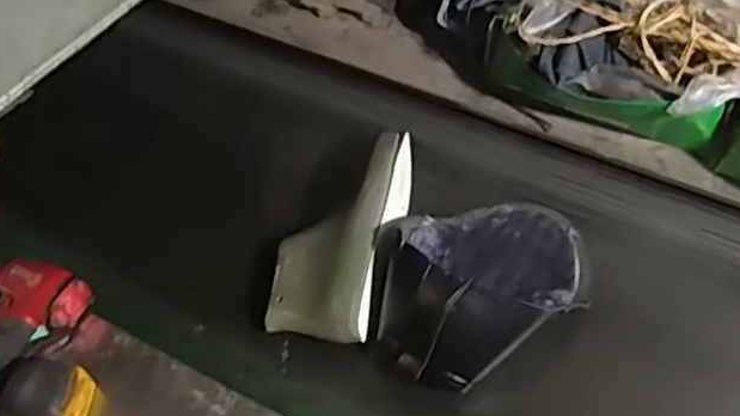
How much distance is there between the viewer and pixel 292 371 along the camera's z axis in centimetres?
74.9

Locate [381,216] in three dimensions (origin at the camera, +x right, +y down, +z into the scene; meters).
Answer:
(0.013, 0.010, 0.766)

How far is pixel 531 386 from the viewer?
0.73 meters

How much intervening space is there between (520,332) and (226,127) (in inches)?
19.88

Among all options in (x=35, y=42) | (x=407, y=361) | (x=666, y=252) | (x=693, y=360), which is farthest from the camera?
(x=666, y=252)

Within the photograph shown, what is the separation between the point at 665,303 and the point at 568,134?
0.829ft

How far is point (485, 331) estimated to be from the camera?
26.42 inches

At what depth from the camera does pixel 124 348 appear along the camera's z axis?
744mm

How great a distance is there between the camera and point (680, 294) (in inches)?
35.19

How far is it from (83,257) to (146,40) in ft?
0.95

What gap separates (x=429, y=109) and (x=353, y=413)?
17.10 inches

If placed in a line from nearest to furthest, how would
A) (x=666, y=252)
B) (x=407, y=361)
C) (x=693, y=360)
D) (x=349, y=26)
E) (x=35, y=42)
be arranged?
(x=35, y=42)
(x=407, y=361)
(x=693, y=360)
(x=666, y=252)
(x=349, y=26)

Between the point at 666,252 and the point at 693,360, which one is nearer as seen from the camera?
the point at 693,360

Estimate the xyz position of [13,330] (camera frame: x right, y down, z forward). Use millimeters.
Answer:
(-362, 125, 736)

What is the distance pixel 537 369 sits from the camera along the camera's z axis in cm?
74.4

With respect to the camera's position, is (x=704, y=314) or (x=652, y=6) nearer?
(x=652, y=6)

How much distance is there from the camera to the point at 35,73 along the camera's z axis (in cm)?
44.8

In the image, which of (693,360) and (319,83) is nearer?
(693,360)

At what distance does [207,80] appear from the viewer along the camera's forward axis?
0.95 meters

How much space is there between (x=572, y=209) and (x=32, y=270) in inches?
24.99

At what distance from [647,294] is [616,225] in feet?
0.33

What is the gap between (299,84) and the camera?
97.5 centimetres

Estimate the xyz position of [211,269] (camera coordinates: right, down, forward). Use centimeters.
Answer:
(-21.7, 8.4, 98.0)
